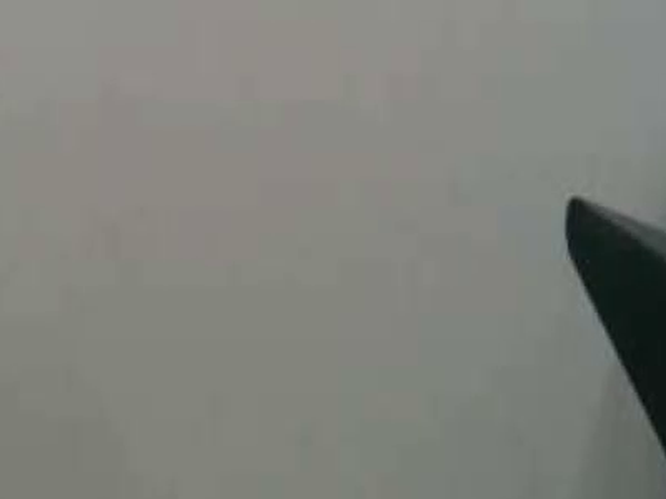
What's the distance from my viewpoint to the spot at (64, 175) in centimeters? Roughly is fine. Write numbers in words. sixty-eight centimetres
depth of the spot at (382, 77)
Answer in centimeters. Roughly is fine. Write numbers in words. seventy-five centimetres
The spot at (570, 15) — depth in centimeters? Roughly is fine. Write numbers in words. eighty centimetres
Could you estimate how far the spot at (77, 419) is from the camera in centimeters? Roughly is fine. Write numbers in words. sixty-nine centimetres
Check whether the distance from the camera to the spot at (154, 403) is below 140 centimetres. yep
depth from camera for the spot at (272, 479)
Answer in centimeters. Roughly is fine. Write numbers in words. seventy-four centimetres
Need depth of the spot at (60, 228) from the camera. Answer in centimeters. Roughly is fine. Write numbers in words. sixty-eight centimetres
